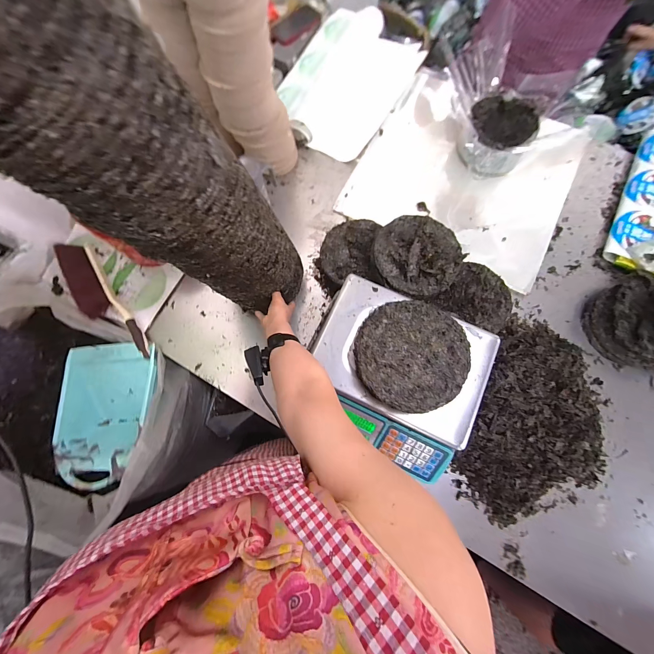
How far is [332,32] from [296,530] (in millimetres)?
1281

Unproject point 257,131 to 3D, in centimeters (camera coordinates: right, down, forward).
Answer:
(-16.7, -47.0, 71.0)

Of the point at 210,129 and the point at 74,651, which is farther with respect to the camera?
the point at 210,129

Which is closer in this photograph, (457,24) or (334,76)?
(334,76)

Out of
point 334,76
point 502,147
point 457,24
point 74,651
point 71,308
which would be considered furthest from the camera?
point 457,24

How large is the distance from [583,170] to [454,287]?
0.617m

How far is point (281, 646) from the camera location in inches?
6.02

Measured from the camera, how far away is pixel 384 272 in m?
0.662

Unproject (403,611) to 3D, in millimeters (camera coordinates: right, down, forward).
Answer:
(43, 162, 167)

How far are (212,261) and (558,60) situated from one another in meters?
1.074

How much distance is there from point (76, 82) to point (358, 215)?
0.659 meters

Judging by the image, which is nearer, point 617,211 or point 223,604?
point 223,604

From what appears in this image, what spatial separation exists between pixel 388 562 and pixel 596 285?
35.83 inches

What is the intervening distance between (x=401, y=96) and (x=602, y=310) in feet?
2.662

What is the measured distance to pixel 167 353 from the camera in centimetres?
73.2

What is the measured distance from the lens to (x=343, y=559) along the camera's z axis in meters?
0.190

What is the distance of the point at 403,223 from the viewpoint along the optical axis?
0.693 m

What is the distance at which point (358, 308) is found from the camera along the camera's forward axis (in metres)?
0.586

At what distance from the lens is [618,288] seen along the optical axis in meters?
0.715

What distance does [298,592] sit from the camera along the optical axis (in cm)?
17.6

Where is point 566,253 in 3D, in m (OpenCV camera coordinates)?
(0.646, -0.199, 0.797)

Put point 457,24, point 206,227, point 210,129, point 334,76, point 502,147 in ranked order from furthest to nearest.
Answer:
point 457,24
point 334,76
point 502,147
point 206,227
point 210,129

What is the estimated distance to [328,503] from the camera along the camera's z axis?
0.744 feet
